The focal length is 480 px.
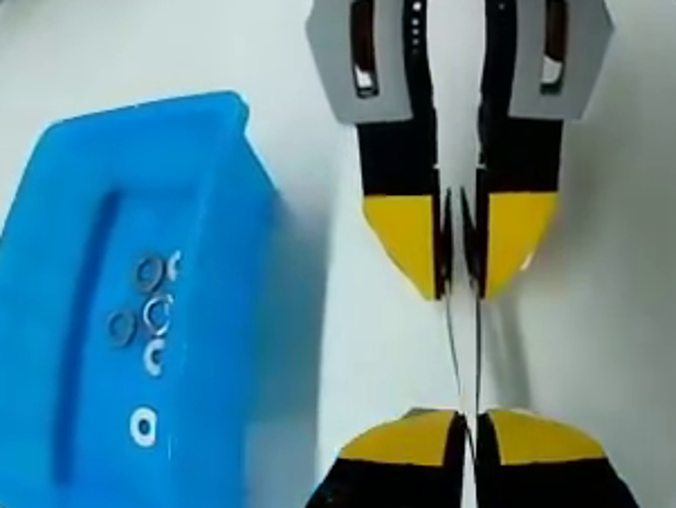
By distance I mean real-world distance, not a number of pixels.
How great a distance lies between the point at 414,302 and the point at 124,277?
0.14 meters

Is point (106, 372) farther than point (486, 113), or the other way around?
point (106, 372)

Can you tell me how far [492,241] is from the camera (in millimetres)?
138

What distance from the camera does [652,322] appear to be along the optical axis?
14.3 centimetres

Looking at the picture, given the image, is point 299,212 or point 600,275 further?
point 299,212

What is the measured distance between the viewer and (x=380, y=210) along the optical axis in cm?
13.9

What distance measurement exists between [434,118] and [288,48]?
0.508 feet

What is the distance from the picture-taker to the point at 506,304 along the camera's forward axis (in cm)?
16.3

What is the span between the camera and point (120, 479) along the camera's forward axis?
170 millimetres

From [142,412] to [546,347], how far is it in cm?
16.1

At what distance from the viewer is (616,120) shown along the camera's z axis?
180mm

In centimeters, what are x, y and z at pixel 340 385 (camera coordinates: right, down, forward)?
(-0.1, 4.7, 16.8)

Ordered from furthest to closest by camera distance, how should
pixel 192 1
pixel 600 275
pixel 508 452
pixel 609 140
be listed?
1. pixel 192 1
2. pixel 609 140
3. pixel 600 275
4. pixel 508 452

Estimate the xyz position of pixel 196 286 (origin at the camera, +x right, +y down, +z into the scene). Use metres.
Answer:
(-0.045, 0.011, 0.144)

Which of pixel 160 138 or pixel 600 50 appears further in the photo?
pixel 160 138

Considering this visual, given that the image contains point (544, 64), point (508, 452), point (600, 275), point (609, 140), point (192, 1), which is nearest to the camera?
point (508, 452)

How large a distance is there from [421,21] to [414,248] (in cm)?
6.7

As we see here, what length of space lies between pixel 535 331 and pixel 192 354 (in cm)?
11.5

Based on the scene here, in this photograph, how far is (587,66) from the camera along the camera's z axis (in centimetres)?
10.6

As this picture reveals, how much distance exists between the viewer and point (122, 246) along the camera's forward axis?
0.22m

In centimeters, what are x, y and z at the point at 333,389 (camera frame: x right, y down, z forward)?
(-0.3, 4.9, 16.8)

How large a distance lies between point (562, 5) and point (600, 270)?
0.10m

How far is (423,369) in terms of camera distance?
16.2cm
